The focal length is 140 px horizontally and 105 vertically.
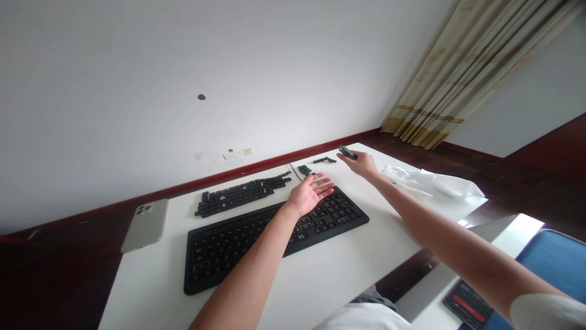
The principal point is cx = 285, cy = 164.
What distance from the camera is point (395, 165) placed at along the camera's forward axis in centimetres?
53.9

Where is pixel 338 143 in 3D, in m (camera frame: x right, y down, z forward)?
(0.769, -0.404, 2.058)

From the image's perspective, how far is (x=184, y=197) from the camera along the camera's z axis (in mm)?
456

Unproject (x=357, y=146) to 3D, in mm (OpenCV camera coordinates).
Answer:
(340, -111, 666)

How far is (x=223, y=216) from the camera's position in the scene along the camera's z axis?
0.38 metres

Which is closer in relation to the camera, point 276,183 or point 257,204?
point 257,204

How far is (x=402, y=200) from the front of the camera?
0.32 m

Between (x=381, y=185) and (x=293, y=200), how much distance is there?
23.1 cm

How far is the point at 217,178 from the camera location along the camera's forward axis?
1348mm

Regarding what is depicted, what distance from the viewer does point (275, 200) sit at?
1.370 ft

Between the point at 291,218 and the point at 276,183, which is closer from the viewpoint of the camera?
the point at 291,218

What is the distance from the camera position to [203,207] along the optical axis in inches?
16.39

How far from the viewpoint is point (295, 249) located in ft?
0.99

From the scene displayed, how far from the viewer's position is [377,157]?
586mm

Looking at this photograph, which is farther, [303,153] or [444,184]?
[303,153]

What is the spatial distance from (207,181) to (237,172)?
28.1cm

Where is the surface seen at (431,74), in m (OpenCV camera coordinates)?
(1.549, -1.262, 1.498)

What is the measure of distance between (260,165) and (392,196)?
1.16m

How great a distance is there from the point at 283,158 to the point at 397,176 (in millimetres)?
1165

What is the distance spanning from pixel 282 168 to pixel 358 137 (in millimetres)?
2059

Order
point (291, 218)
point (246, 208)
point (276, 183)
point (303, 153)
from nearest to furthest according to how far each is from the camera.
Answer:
point (291, 218), point (246, 208), point (276, 183), point (303, 153)

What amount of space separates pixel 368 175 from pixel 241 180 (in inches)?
15.80

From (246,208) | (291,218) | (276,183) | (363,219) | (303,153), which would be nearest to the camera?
(291,218)
